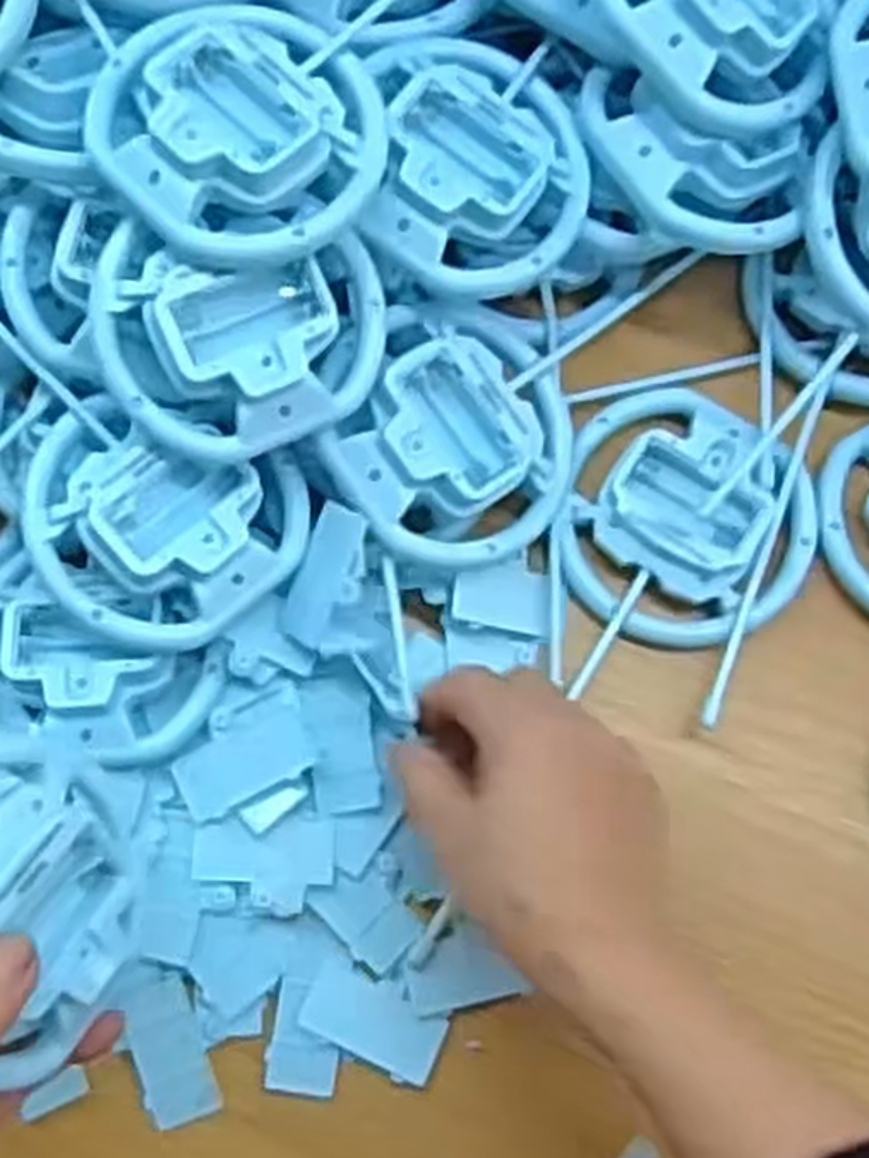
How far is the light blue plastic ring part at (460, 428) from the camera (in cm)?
51.1
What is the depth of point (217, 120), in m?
0.455
